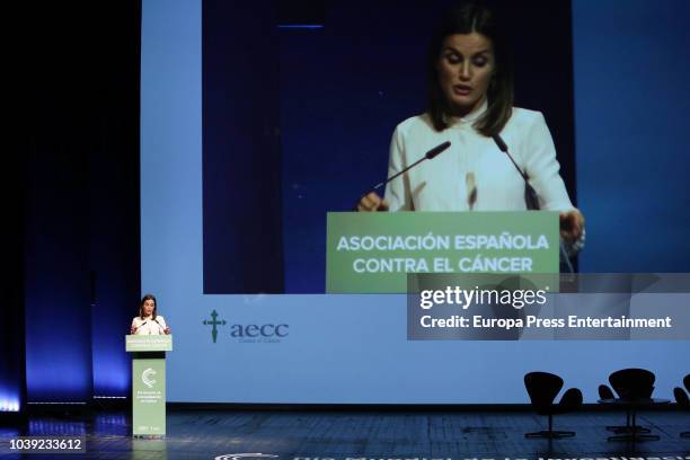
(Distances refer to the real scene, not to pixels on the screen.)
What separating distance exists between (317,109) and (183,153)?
1.41 meters

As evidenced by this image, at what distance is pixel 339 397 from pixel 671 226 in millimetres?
3567

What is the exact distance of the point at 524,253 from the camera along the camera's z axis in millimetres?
22978

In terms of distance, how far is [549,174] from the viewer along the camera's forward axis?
23.2 meters

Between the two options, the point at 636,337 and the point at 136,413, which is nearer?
the point at 136,413

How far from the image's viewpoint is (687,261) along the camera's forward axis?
76.4 ft

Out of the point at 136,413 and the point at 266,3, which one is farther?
the point at 266,3

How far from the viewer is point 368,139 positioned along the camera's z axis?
931 inches

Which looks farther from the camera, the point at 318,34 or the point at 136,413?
the point at 318,34

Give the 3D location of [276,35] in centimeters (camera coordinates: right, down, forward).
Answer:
(-66, -187, 2383)

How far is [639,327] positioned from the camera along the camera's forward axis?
23413 millimetres

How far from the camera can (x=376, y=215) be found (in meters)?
23.3

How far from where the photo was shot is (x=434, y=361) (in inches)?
934

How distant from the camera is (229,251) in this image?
78.7 ft

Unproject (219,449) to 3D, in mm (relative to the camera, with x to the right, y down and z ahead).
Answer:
(-949, 1656, 18709)

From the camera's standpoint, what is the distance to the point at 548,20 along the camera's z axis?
77.2 ft

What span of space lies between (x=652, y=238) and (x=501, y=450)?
204 inches

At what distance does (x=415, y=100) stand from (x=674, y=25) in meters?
2.55

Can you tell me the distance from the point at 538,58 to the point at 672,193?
1.80m

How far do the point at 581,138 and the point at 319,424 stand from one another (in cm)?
383

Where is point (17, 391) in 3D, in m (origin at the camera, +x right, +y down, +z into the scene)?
(-2.93, 1.45, 22.17)
